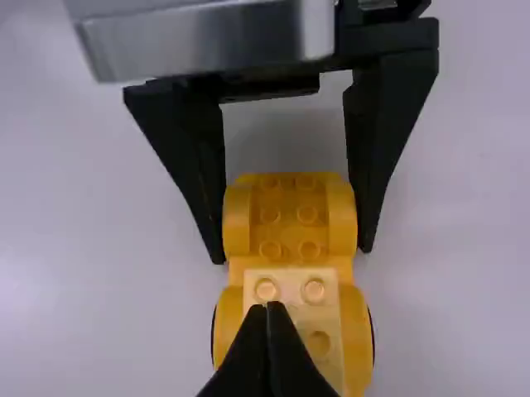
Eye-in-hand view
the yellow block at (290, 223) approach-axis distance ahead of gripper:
5.2 cm
